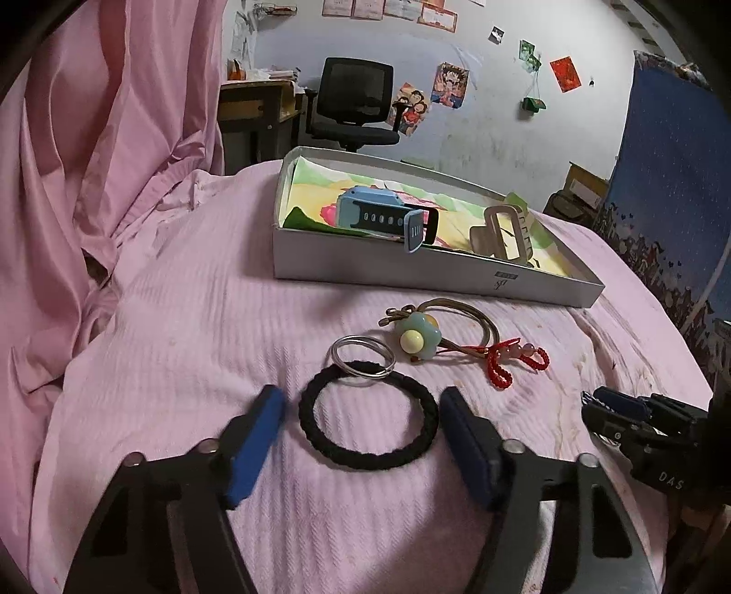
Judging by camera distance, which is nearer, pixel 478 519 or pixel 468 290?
pixel 478 519

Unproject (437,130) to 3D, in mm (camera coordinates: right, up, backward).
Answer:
(578, 1425, -1736)

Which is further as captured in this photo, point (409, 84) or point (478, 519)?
point (409, 84)

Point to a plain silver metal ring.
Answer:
(363,357)

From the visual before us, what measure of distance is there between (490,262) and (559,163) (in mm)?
2853

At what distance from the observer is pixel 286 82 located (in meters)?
0.612

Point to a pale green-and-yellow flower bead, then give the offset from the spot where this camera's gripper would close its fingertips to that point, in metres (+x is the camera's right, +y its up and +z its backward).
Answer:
(418, 336), offset (0.028, 0.026, -0.003)

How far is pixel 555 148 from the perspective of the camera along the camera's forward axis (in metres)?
1.763

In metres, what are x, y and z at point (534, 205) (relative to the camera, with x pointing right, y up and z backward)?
(1.688, 1.092, -2.190)

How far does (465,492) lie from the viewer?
0.264ft

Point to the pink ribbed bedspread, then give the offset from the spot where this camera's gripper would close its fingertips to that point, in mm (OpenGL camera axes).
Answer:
[183, 343], offset (-86, 22, 14)

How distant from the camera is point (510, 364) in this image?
0.143 metres

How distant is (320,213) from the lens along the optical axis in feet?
0.791

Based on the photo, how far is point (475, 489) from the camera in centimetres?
6.7

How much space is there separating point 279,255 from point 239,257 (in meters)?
0.041

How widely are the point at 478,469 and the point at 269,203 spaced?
26.6 centimetres

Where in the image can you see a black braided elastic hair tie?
(368,414)

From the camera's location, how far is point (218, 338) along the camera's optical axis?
124 mm

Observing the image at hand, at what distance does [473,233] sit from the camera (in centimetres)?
24.1

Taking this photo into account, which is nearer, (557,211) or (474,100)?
(557,211)

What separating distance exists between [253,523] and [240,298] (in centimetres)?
11.7
